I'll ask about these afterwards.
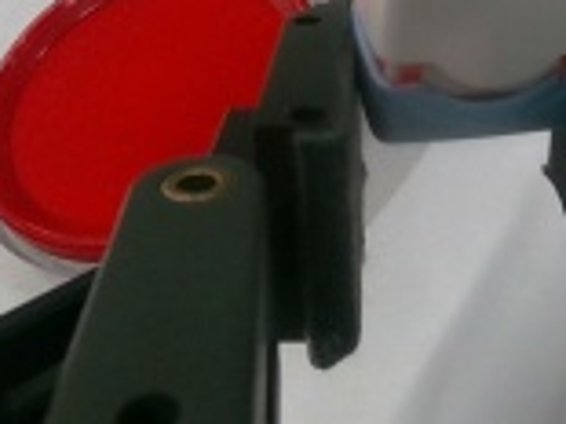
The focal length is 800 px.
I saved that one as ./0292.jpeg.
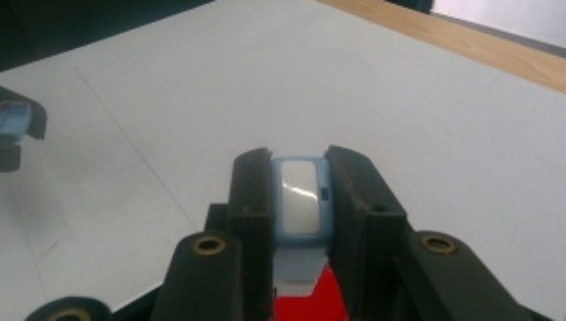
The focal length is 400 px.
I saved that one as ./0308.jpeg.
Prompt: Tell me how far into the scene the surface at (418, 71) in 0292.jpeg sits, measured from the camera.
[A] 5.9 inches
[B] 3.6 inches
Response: B

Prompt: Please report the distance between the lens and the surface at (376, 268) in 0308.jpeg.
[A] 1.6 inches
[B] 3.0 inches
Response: B

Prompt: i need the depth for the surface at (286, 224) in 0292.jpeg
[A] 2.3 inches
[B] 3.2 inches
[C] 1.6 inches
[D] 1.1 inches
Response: B

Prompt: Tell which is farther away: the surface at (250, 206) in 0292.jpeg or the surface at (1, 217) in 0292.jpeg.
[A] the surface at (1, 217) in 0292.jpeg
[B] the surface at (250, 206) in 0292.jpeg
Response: A

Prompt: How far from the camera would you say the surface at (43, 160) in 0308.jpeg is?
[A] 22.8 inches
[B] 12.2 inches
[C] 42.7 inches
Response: B

